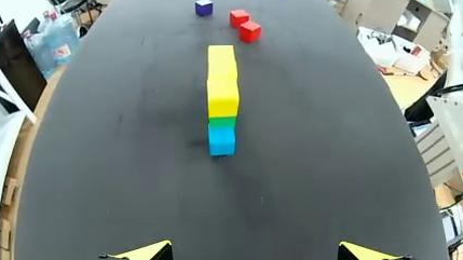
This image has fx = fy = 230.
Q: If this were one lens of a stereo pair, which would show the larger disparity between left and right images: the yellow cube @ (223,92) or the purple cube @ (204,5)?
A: the yellow cube
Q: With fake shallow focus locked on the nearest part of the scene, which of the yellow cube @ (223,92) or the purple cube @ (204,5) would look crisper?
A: the yellow cube
